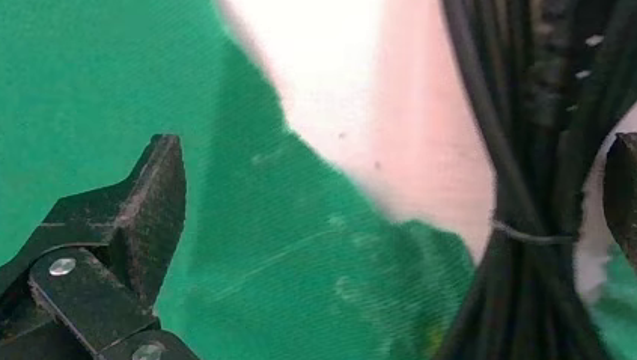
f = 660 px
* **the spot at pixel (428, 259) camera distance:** 0.192 metres
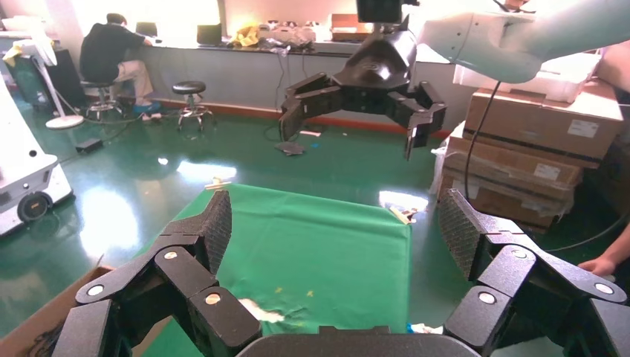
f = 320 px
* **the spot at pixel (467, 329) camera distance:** 0.073 metres
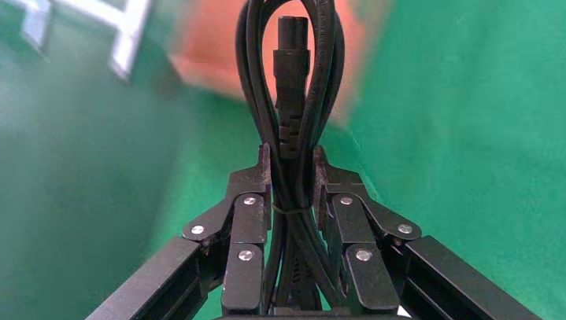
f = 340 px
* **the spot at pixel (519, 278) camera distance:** 0.257 metres
